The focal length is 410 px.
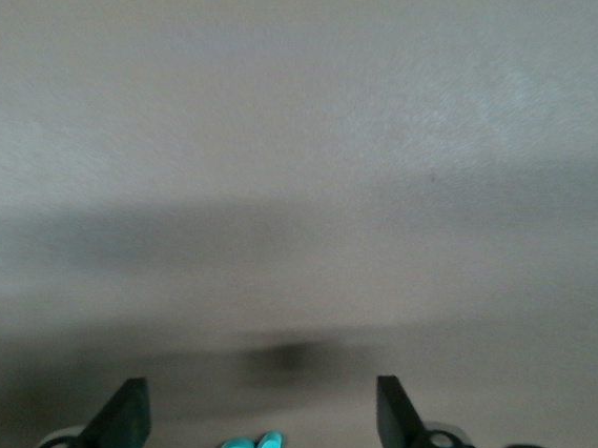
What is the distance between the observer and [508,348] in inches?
7.77

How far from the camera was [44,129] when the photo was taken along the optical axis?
7.29 inches

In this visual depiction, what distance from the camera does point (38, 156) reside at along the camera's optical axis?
0.611 feet

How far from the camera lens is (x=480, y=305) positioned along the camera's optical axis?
0.639ft

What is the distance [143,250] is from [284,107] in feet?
0.308

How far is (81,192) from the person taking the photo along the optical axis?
0.188 metres

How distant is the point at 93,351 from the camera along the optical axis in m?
0.198

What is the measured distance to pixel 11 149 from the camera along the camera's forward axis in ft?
0.610

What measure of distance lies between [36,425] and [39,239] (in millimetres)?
99

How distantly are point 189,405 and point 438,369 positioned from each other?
0.126 meters

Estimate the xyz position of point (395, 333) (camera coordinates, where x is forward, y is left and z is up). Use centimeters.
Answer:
(19.7, -4.7, -5.3)

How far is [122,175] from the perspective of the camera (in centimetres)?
18.8

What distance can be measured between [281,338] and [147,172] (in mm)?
101

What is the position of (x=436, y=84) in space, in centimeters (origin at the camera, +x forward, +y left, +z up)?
(18.3, -6.1, 6.2)

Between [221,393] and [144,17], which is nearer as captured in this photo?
[144,17]

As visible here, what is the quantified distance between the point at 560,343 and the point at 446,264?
70mm

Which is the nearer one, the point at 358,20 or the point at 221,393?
the point at 358,20

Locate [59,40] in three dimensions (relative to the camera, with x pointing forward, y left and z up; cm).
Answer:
(18.0, 10.7, 8.2)

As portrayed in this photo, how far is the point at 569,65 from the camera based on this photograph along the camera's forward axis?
182 millimetres

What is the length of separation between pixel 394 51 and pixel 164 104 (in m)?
0.105
